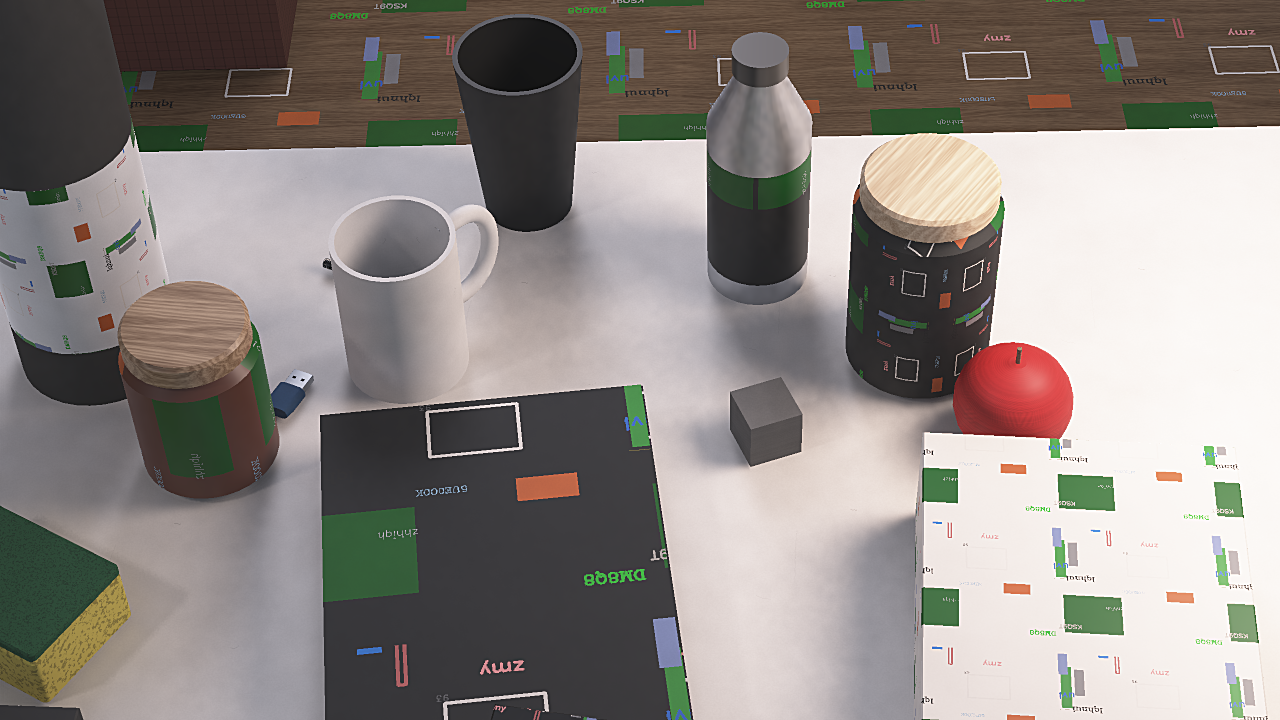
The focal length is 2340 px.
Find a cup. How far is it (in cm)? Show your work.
Position in the image: (524, 122)
Opposite edges: (505, 227), (520, 14)
Size in the image = √((520 - 505)² + (227 - 14)²) = 214 px
Real size ≈ 12.3 cm
Distance = focal length · real size / size in the image = 2340 · 12.3 / 214 = 134.5 cm
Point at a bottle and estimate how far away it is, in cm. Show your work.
Position in the image: (758, 177)
Opposite edges: (707, 168), (810, 168)
Size in the image = 810 - 707 = 103 px
Real size ≈ 5.5 cm
Distance = focal length · real size / size in the image = 2340 · 5.5 / 103 = 125.0 cm
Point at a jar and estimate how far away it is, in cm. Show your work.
Position in the image: (922, 263)
Opposite edges: (907, 397), (936, 134)
Size in the image = √((936 - 907)² + (397 - 134)²) = 265 px
Real size ≈ 14.2 cm
Distance = focal length · real size / size in the image = 2340 · 14.2 / 265 = 125.4 cm
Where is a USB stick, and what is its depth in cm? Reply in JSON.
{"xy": [290, 393], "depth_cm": 126.2}
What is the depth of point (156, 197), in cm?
138.8
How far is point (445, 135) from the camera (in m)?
2.433
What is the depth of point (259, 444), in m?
1.209
